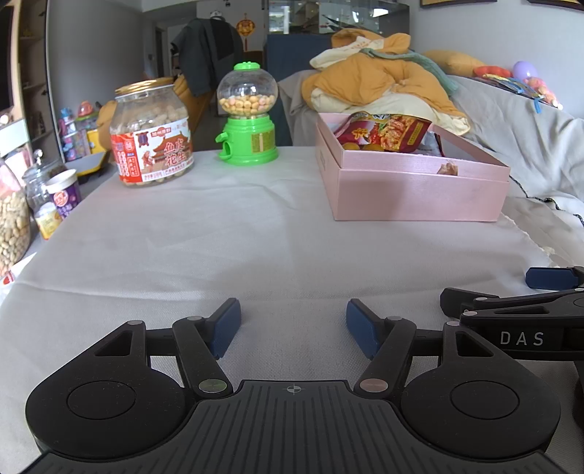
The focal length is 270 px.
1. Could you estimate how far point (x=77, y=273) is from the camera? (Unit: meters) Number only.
0.180
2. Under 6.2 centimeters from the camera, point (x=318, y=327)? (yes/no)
No
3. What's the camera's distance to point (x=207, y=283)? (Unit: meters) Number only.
0.179
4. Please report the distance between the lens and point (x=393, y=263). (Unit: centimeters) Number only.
19.5
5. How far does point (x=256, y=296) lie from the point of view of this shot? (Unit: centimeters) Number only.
17.0
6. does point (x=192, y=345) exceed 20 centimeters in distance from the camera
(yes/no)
No
